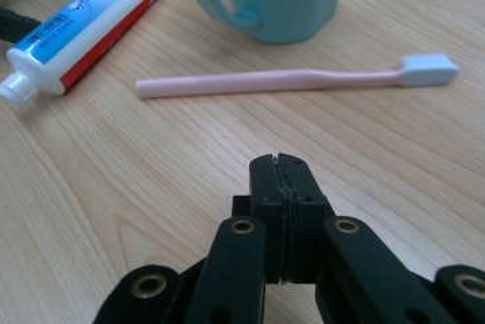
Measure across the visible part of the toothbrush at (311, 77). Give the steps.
Actual size ≈ 18.9 cm
Edge pixels: (137, 90), (458, 67)
Apparent size = √((458 − 137)² + (90 − 67)²) = 322 px
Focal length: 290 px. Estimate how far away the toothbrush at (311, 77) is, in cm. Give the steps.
Depth = focal length × actual size / apparent size = 290 × 18.9 / 322 = 17.0 cm
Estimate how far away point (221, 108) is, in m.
0.180
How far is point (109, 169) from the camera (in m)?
0.171
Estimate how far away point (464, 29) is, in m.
0.181
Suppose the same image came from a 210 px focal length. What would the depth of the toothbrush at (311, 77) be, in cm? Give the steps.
Depth = focal length × actual size / apparent size = 210 × 18.9 / 322 = 12.3 cm
